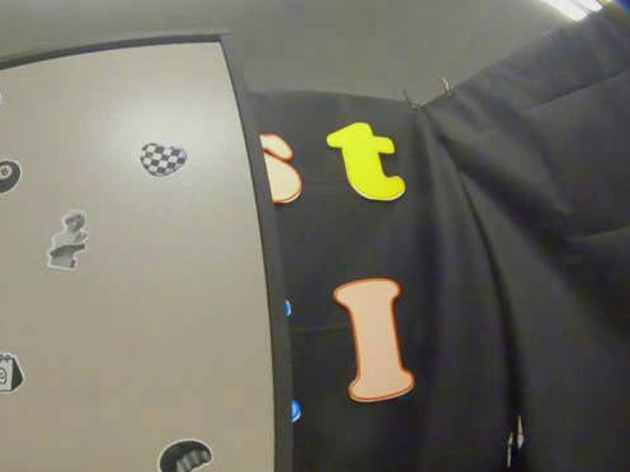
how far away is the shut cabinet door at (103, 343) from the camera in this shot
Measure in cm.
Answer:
29.0 cm
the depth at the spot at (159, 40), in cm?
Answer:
43.0 cm
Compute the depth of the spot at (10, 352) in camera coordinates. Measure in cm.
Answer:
26.4 cm
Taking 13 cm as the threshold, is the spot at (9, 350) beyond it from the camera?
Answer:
yes
